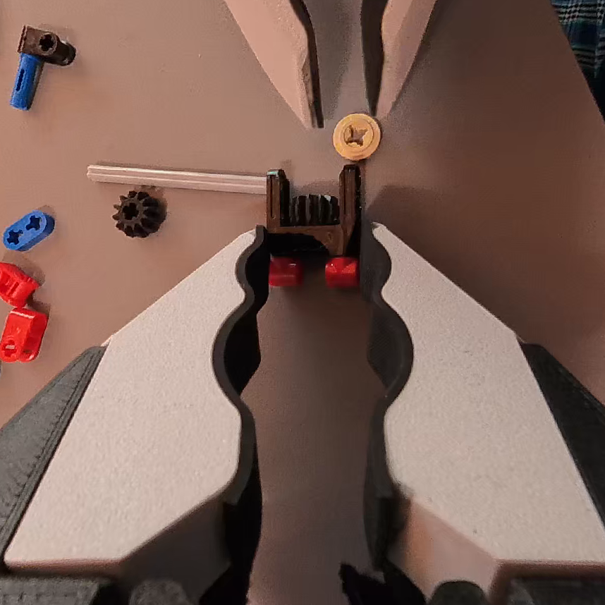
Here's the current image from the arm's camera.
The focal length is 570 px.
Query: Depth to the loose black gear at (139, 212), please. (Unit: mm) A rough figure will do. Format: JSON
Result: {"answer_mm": 161}
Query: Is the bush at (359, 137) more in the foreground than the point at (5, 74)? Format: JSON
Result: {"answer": true}
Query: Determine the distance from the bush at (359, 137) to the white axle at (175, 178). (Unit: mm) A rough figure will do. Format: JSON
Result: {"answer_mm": 54}
